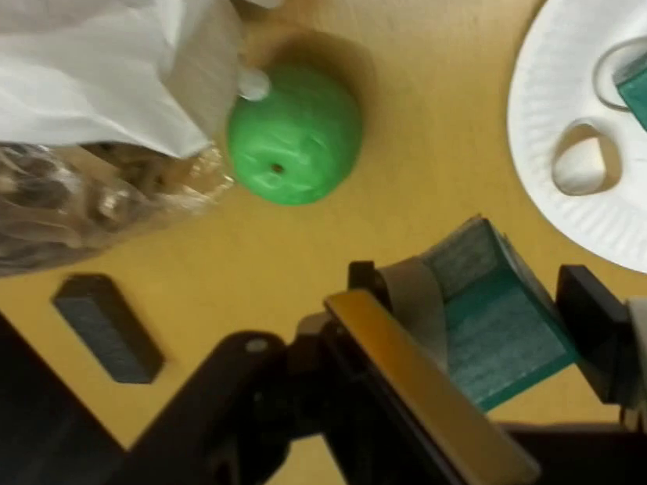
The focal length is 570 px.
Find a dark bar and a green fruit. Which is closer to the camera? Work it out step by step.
Dark bar: at (108, 330), depth ≈ 55.6 cm
Green fruit: at (296, 138), depth ≈ 32.0 cm
Comparison: 32.0 < 55.6
Closer to the camera: green fruit
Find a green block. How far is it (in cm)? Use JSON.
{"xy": [511, 347], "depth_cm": 14.6}
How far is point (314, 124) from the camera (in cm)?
32.1
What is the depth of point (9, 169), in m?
0.369
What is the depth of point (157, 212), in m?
0.408
